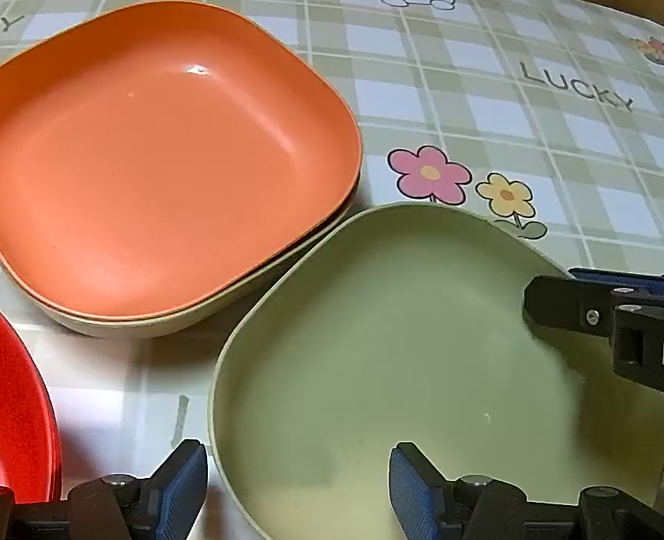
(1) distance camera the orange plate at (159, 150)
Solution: 23.9 cm.
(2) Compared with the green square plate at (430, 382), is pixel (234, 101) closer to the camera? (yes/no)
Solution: No.
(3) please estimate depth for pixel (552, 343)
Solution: 20.4 cm.
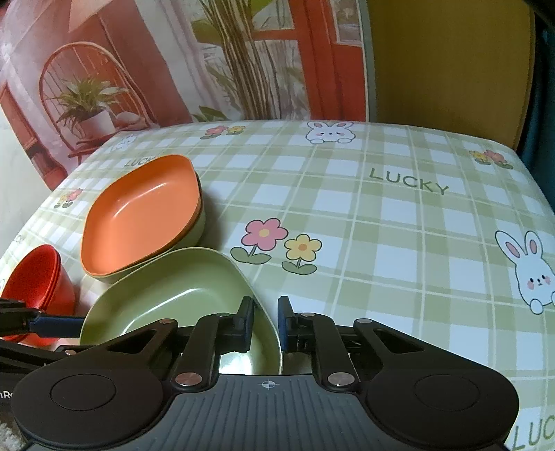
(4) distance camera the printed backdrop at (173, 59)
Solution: 41.8 cm.
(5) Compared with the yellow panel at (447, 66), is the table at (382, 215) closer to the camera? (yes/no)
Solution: Yes.
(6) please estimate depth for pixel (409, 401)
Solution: 4.3 cm.
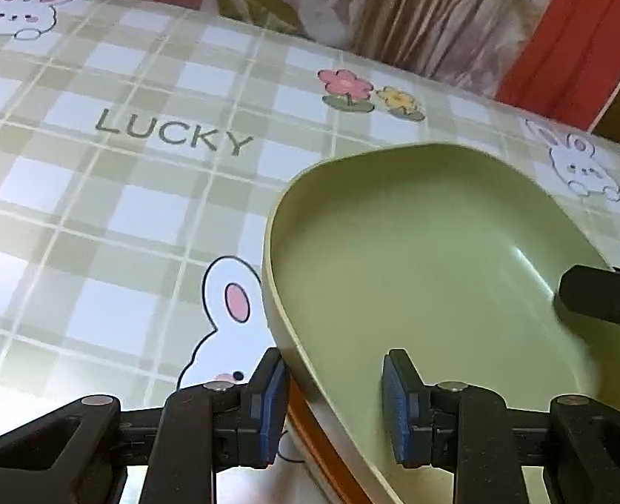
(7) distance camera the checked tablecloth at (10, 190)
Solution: 26.3 cm.
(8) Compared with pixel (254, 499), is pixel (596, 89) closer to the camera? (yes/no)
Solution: No.
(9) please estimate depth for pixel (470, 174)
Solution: 21.5 cm.
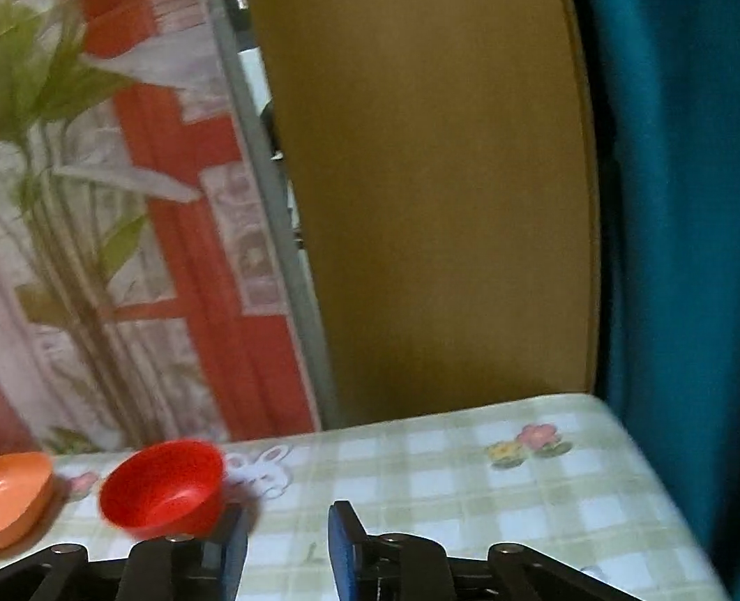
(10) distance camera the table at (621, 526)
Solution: 33.8 cm.
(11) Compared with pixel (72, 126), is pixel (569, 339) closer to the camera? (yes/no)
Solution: No.
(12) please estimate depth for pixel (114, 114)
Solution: 42.2 cm.
